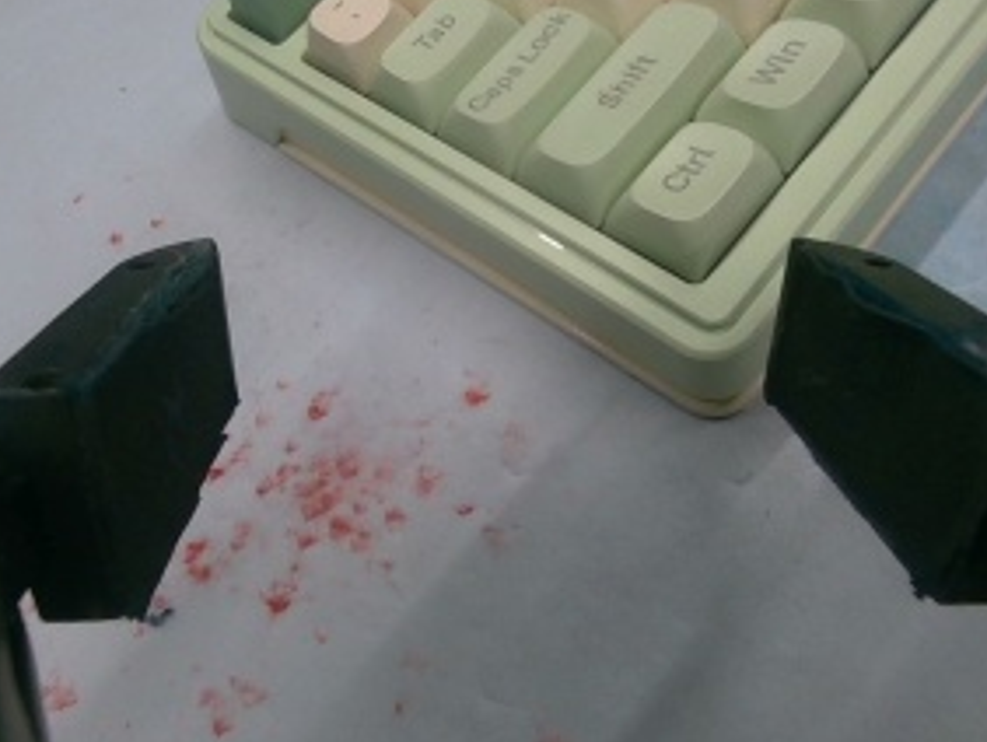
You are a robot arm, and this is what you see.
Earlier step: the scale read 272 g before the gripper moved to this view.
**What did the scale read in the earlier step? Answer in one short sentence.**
The scale read 272 g.

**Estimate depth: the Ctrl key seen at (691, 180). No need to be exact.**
11 centimetres

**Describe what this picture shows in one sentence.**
Two dark gripper fingers are held over a white surface with scattered red marks, next to the corner of a pale green keyboard.

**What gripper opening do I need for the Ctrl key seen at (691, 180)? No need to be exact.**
2 centimetres

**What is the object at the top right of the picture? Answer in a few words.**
A computer keyboard

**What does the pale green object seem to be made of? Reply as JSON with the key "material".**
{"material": "plastic"}

